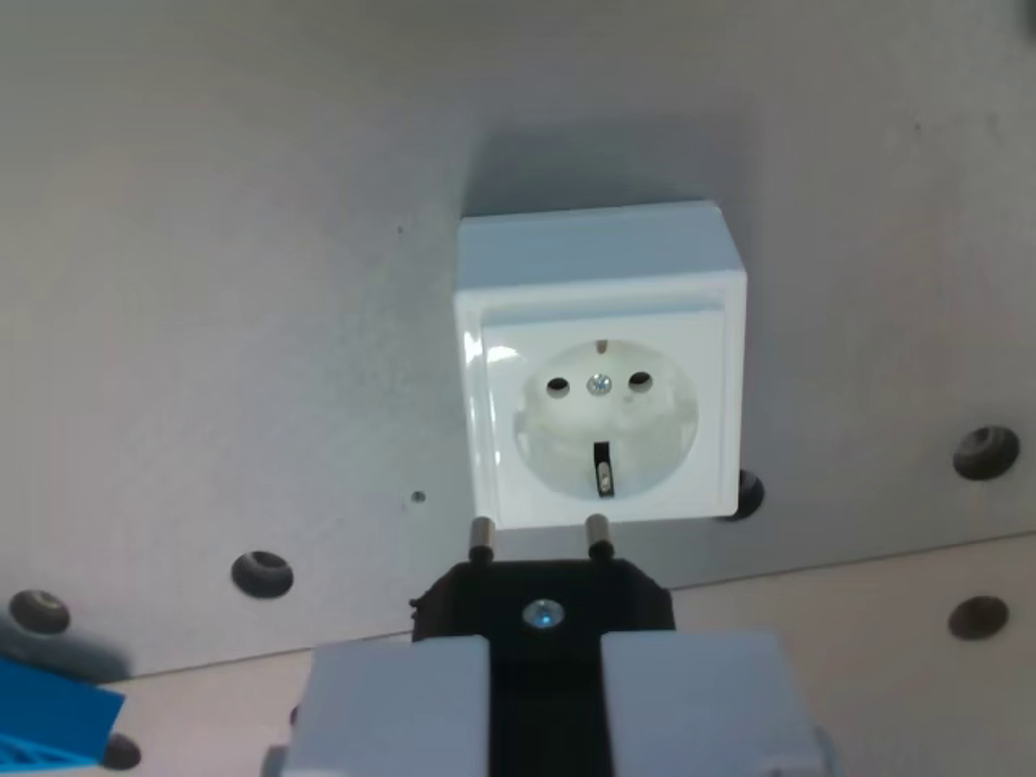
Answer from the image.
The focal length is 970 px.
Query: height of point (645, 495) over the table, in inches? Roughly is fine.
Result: It's 2 inches up.
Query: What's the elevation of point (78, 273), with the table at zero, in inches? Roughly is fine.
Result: It's 0 inches up.
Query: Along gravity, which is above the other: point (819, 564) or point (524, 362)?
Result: It's point (524, 362).
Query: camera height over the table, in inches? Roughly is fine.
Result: The camera is at 9 inches.
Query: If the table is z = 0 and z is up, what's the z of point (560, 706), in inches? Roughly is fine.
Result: Its height is 6 inches.
